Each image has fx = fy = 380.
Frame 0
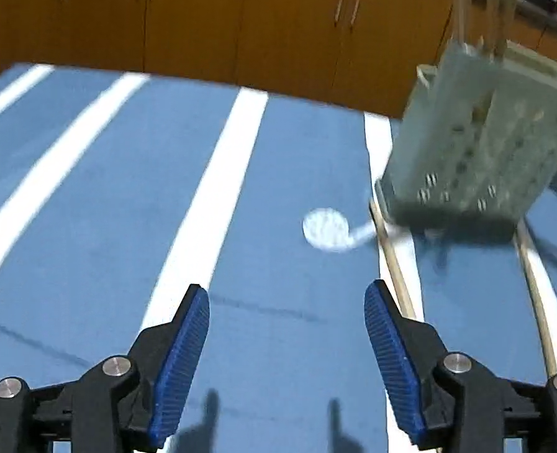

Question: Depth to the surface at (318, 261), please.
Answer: ~0.25 m

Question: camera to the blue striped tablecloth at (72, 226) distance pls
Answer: ~0.23 m

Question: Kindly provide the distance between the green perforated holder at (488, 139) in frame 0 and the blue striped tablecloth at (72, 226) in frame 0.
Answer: ~0.28 m

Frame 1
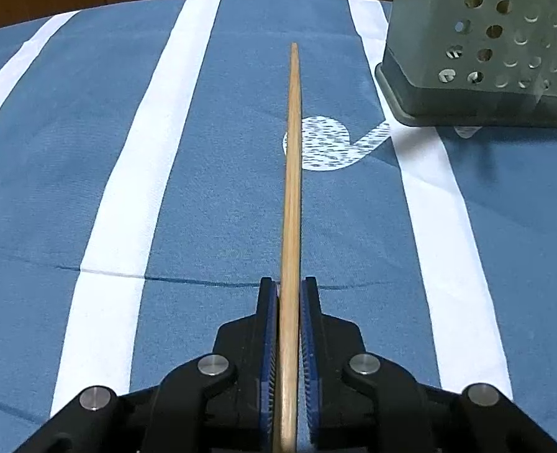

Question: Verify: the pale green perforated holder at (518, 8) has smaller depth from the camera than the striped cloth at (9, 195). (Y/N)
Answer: Y

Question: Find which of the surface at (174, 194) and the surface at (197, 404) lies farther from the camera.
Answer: The surface at (174, 194)

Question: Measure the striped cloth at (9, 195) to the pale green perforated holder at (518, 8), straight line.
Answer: ~0.26 m

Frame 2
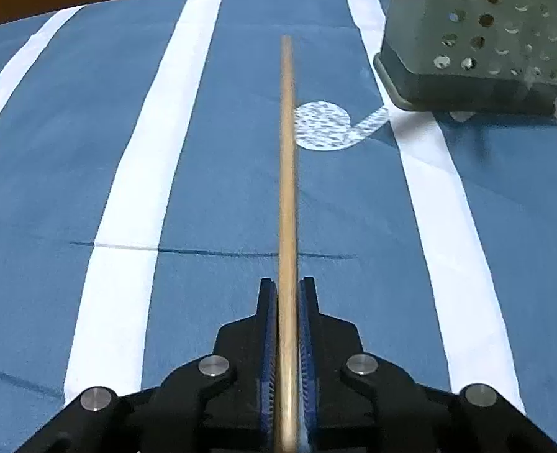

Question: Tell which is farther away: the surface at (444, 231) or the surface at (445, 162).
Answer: The surface at (445, 162)

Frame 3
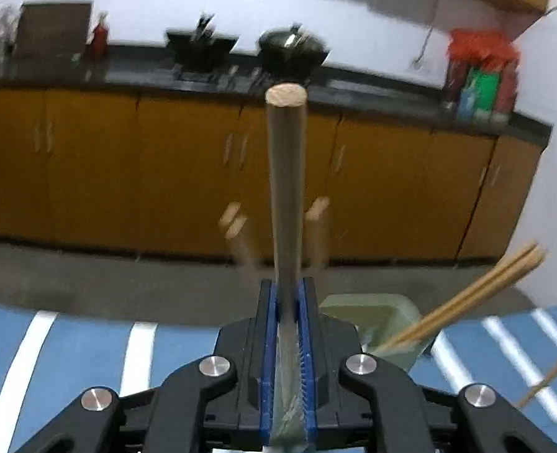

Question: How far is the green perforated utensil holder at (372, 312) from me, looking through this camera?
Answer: ~0.34 m

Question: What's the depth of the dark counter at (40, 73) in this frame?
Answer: ~1.24 m

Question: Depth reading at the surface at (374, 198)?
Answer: ~1.63 m

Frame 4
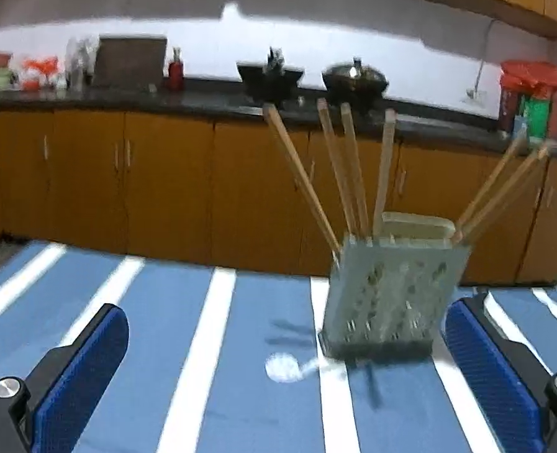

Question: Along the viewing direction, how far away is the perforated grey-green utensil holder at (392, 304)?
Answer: ~0.37 m

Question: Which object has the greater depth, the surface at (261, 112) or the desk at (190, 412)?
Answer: The surface at (261, 112)

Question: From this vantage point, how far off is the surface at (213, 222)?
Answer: ~1.63 m

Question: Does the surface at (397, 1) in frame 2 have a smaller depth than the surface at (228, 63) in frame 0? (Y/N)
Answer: Y

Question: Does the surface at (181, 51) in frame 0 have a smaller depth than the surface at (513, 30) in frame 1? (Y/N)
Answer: N

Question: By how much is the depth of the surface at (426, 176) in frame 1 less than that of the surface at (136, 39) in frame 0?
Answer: 1.17 m

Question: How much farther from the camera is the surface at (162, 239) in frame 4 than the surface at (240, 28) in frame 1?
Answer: 1.42 m

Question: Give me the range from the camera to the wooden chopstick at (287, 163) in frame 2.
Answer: ~0.16 m

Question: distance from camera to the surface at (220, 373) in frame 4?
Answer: ~0.36 m

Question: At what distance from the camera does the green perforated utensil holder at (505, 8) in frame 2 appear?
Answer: ~0.15 m

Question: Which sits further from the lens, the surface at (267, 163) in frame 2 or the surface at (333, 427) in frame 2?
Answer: The surface at (267, 163) in frame 2

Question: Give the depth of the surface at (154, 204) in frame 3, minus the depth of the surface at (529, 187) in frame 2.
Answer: 1.31 m

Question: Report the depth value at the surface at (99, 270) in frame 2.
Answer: ~0.14 m

